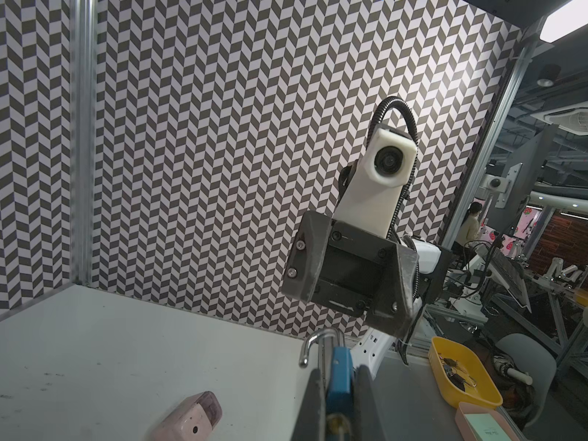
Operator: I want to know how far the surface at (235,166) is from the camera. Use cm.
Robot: 72.3 cm
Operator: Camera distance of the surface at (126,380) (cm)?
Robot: 52.0 cm
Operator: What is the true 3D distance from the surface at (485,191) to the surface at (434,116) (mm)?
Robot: 244 mm
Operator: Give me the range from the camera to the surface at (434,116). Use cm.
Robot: 63.8 cm
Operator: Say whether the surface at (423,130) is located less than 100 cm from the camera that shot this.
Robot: Yep
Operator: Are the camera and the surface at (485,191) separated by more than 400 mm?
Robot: Yep
